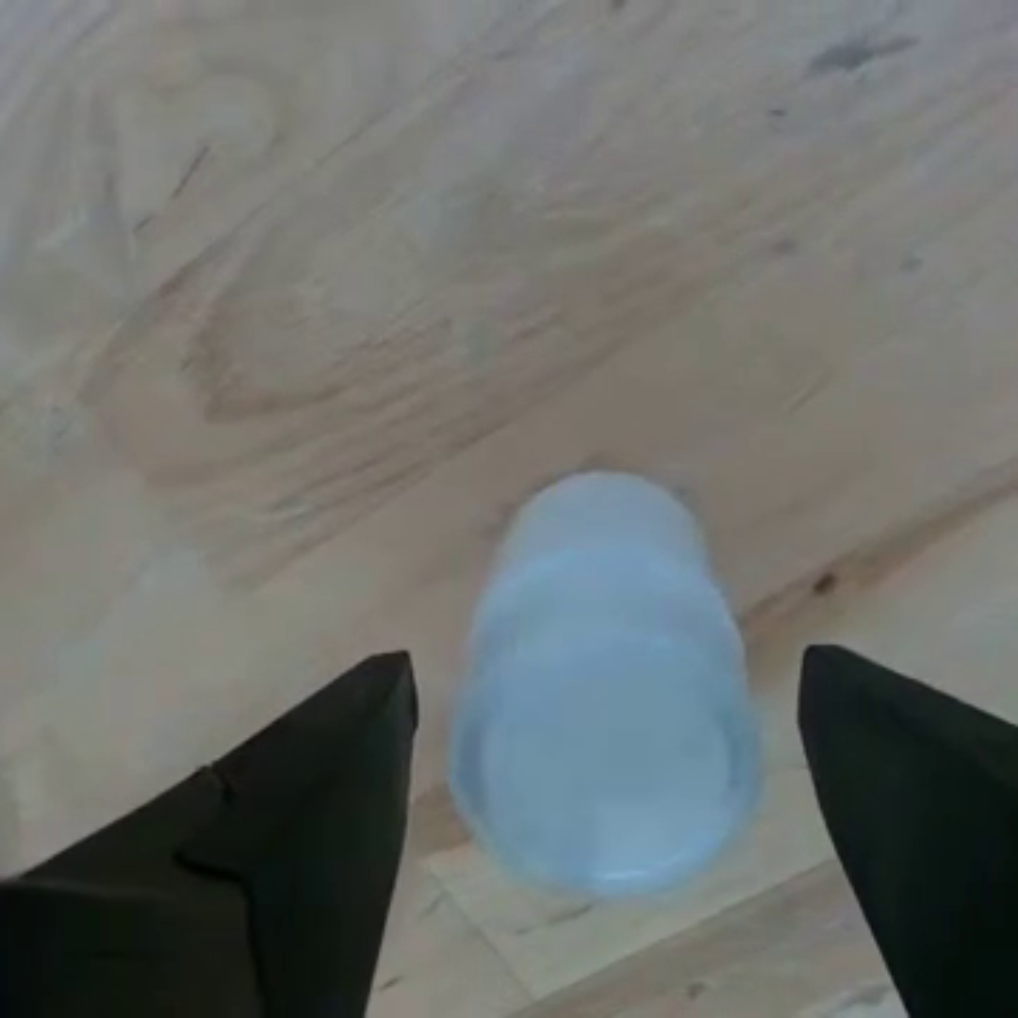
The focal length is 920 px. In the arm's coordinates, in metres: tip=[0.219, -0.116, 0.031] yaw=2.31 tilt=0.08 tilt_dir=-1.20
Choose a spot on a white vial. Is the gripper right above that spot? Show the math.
White vial: pixel (600, 680)
Going straight down, the gripper lands at: (610, 677)
Offset right in the picture: about -0.001 m
Offset up in the picture: about 0.008 m
Picture right, in the arm's axes = (cos(yaw), sin(yaw)) = (cos(2.31), sin(2.31)) = (-0.674, 0.739)
Picture up, in the arm's axes = (-sin(yaw), cos(yaw)) = (-0.739, -0.674)
Move = offset right * picture right + offset up * picture up = -0.001 * (-0.674, 0.739) + 0.008 * (-0.739, -0.674) = (-0.005, -0.006) m
Goal = tip + move = (0.219, -0.116) + (-0.005, -0.006) = (0.214, -0.122) m
Distance to move = sqrt((-0.005)^2 + (-0.006)^2) = 0.008 m
Lined up (within 0.02 m)? 0.008 < 0.02, so yes
